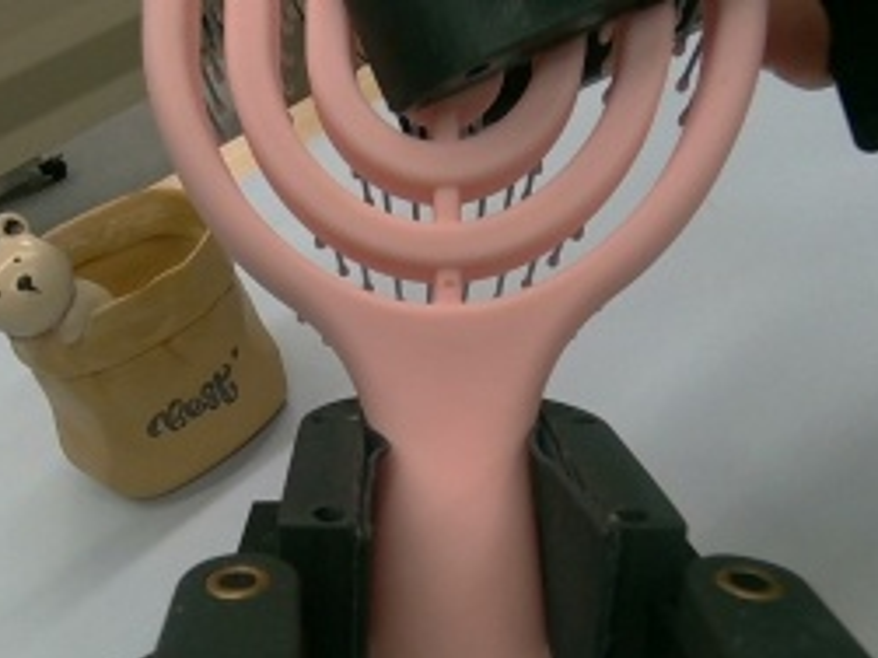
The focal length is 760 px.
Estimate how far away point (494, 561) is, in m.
0.09
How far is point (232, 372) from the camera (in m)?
0.26
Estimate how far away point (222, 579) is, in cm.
7.1
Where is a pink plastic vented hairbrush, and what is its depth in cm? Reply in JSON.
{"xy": [442, 323], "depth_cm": 8.4}
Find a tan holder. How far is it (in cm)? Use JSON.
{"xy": [162, 386], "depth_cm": 24.0}
